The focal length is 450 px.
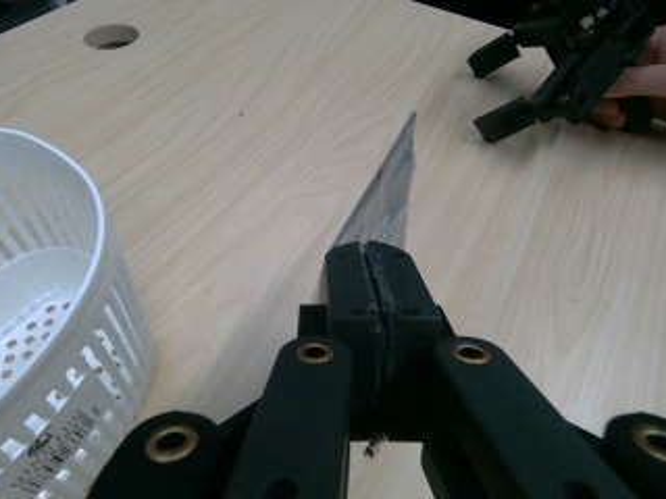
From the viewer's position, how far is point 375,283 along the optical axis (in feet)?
0.317

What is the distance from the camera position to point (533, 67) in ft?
1.444

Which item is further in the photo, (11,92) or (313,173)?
(11,92)

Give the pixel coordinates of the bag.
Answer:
[386, 198]

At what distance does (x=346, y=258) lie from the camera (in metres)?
0.115

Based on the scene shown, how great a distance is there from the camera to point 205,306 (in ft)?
0.828

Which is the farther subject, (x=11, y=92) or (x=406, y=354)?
(x=11, y=92)

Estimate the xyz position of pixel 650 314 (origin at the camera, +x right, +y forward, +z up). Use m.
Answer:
(0.190, 0.273, -0.039)

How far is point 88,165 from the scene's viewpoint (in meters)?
0.315

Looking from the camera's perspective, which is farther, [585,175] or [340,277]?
[585,175]

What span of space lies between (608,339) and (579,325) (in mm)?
17

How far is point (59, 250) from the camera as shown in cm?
22.9

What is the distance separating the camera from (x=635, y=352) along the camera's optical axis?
25.6 cm

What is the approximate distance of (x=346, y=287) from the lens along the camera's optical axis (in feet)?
0.303

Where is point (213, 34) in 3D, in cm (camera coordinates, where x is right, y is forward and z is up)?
(-11.8, 43.9, 21.1)

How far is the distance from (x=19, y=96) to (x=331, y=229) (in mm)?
284

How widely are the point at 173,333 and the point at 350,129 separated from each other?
0.210m

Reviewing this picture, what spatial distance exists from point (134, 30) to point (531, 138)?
1.262 ft
